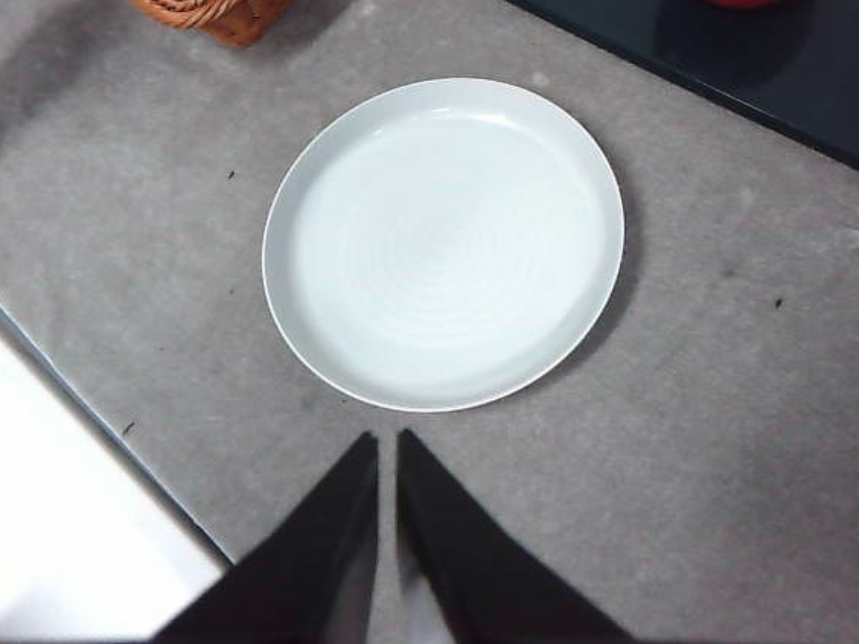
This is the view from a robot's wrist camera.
I'm curious how wide the white plate at pixel (443, 230) is. Answer in m. Tell me briefly.
Approximately 0.185 m.
